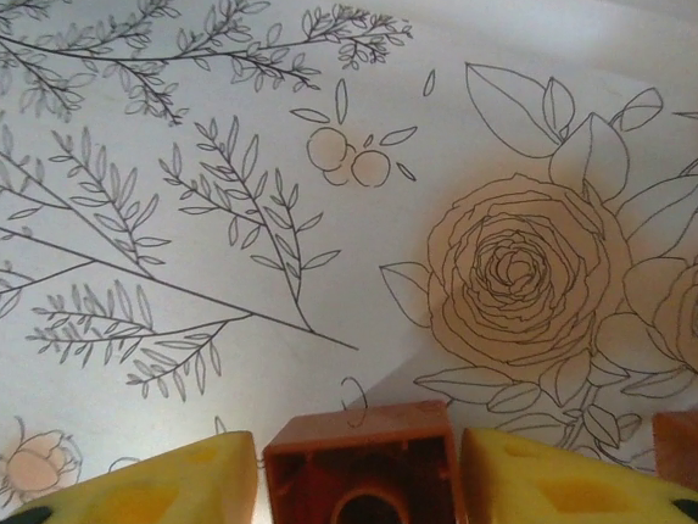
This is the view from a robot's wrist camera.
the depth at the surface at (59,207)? The z-distance from the camera to the surface at (59,207) is 11.2 cm.
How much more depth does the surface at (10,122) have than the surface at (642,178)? How much farther the surface at (10,122) is than the surface at (642,178) from the camera: 2.1 cm.
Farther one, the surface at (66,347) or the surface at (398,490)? Depth comparison of the surface at (66,347) and the surface at (398,490): the farther is the surface at (66,347).
